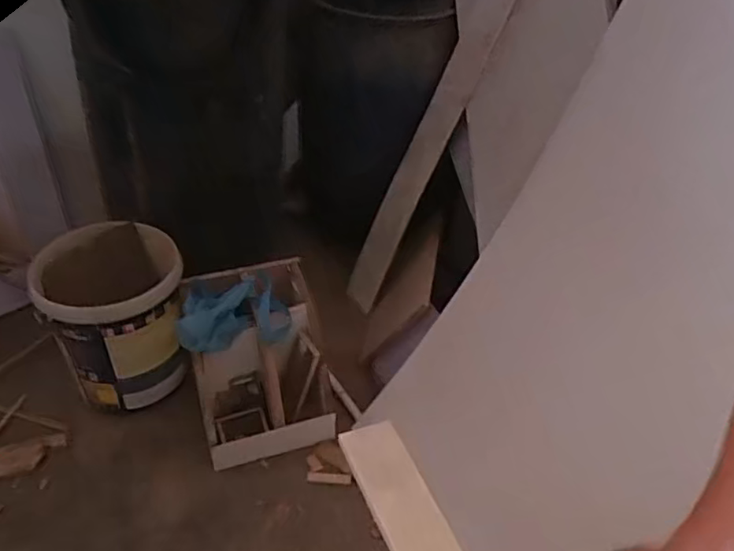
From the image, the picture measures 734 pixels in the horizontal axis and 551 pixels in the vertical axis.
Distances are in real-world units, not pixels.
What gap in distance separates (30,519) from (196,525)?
32.4 centimetres

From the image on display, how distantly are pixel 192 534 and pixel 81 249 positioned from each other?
0.636m

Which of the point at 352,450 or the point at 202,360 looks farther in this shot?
the point at 202,360

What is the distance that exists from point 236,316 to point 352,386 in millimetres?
357

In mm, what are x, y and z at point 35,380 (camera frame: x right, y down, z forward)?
(-735, 233, 1343)

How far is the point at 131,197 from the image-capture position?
1795 mm

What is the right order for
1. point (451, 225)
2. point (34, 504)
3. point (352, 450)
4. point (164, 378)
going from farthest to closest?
1. point (451, 225)
2. point (164, 378)
3. point (34, 504)
4. point (352, 450)

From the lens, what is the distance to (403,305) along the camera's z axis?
1808 mm

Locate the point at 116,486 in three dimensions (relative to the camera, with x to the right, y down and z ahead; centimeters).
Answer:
(-53.9, 45.5, 130.4)

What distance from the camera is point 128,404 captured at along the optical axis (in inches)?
55.60

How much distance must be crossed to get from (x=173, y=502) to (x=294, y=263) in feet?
1.910

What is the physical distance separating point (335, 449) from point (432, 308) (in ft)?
1.311

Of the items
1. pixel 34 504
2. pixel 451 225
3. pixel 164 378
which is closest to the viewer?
pixel 34 504

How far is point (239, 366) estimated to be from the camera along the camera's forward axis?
4.502 feet

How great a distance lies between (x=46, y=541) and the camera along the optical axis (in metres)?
1.197

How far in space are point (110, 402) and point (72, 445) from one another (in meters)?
0.117

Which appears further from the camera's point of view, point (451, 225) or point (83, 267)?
point (451, 225)

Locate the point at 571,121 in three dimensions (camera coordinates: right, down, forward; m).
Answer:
(0.424, -0.319, 1.257)

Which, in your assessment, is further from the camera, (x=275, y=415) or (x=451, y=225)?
(x=451, y=225)

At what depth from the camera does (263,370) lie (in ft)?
4.591

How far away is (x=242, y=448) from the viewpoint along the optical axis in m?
1.345

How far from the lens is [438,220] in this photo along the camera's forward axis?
1716mm

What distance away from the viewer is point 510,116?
5.438 feet
